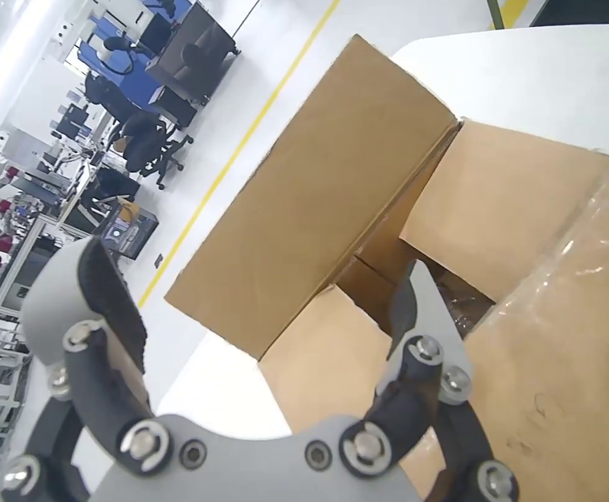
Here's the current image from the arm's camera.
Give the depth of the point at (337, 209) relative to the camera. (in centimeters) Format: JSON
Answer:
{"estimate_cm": 29.1}
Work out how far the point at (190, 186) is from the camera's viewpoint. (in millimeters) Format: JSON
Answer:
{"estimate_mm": 2478}
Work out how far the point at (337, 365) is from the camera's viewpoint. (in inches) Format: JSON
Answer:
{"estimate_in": 10.0}
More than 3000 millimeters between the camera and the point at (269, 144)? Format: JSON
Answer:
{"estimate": false}
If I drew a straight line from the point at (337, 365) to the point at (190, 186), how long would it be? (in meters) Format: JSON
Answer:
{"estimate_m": 2.538}
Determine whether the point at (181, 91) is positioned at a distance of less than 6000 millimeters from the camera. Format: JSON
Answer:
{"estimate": true}
